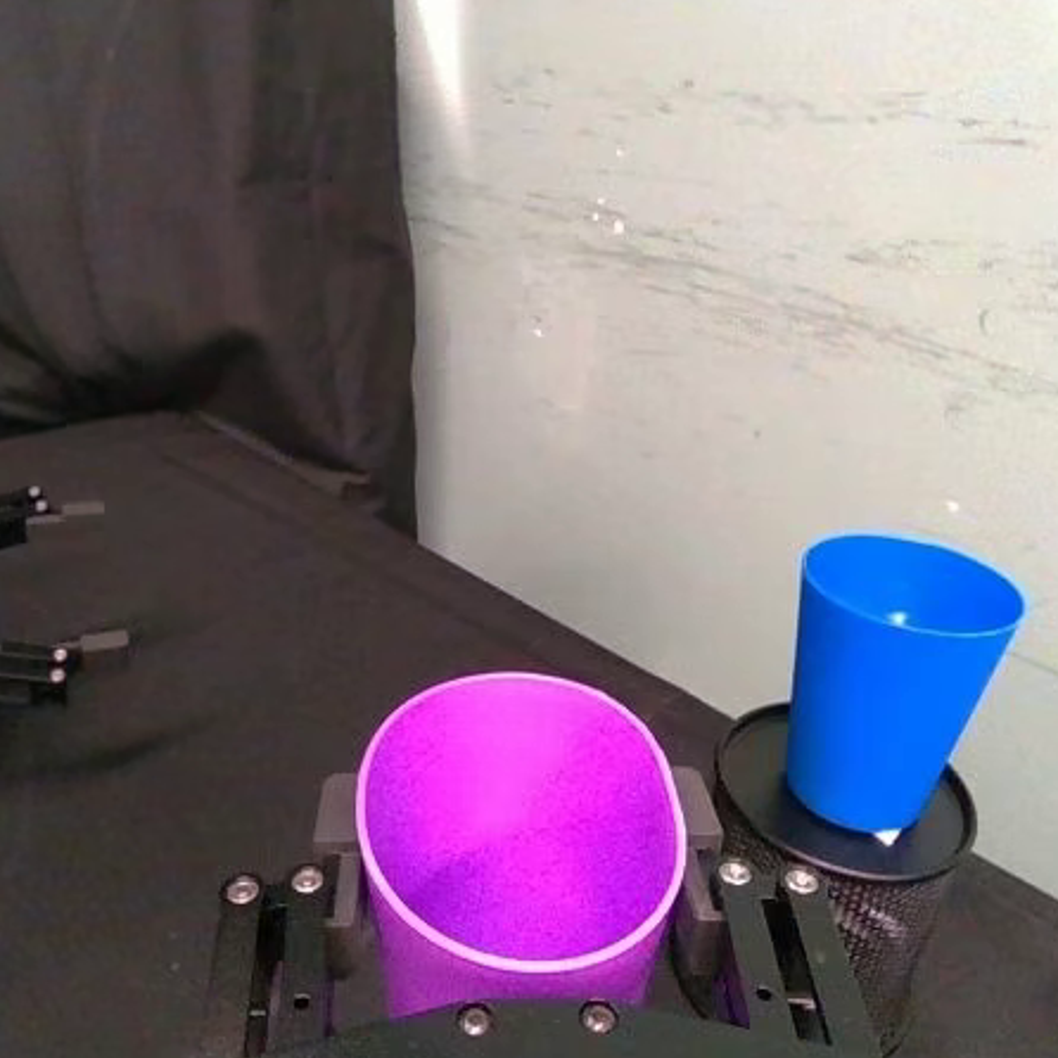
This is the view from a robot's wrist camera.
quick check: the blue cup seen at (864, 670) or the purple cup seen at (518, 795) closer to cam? purple cup
